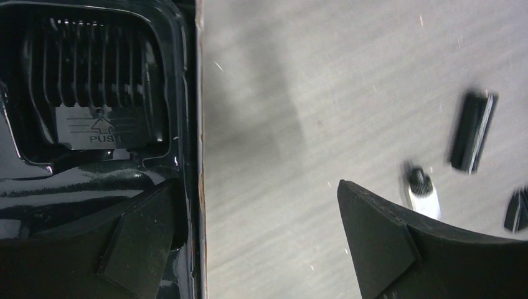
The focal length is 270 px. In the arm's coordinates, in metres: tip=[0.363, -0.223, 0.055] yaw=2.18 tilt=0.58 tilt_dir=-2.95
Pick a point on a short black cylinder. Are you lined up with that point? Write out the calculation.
Short black cylinder: pixel (472, 131)
Spot straight below the gripper: (244, 159)
Error right in the picture ~ 0.180 m
Error up in the picture ~ 0.012 m
Picture right, in the arm's axes = (cos(yaw), sin(yaw)) = (cos(2.18), sin(2.18)) = (-0.572, 0.820)
Picture up, in the arm's axes = (-sin(yaw), cos(yaw)) = (-0.820, -0.572)
Move = error right * picture right + error up * picture up = 0.180 * (-0.572, 0.820) + 0.012 * (-0.820, -0.572) = (-0.113, 0.141) m
Goal = tip + move = (0.363, -0.223) + (-0.113, 0.141) = (0.250, -0.082) m
Length of the move = sqrt((-0.113)**2 + 0.141**2) = 0.181 m
Lined up (within 0.02 m)? 0.181 >= 0.02, so no
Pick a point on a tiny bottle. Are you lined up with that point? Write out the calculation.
Tiny bottle: pixel (423, 194)
Spot straight below the gripper: (244, 159)
Error right in the picture ~ 0.145 m
Error up in the picture ~ -0.040 m
Picture right, in the arm's axes = (cos(yaw), sin(yaw)) = (cos(2.18), sin(2.18)) = (-0.572, 0.820)
Picture up, in the arm's axes = (-sin(yaw), cos(yaw)) = (-0.820, -0.572)
Move = error right * picture right + error up * picture up = 0.145 * (-0.572, 0.820) + (-0.040) * (-0.820, -0.572) = (-0.050, 0.142) m
Goal = tip + move = (0.363, -0.223) + (-0.050, 0.142) = (0.313, -0.081) m
Length of the move = sqrt((-0.050)**2 + 0.142**2) = 0.151 m
Lined up (within 0.02 m)? 0.151 >= 0.02, so no
